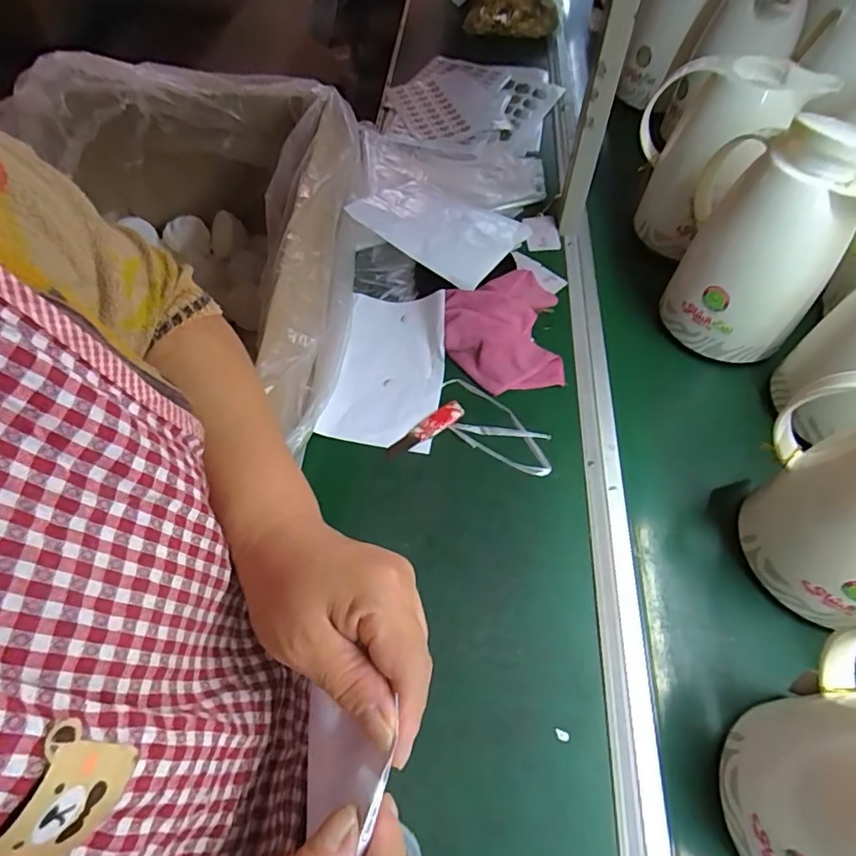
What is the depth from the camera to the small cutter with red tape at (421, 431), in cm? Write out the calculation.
Edge pixels: (389, 455), (460, 405)
Actual span across the line of sight ≈ 10.3 cm
Span in the image = √((460 - 389)² + (455 - 405)²) = 87 px
Focal length ≈ 530 px
Depth = focal length · actual span / span in the image = 530 · 10.3 / 87 = 62.7 cm
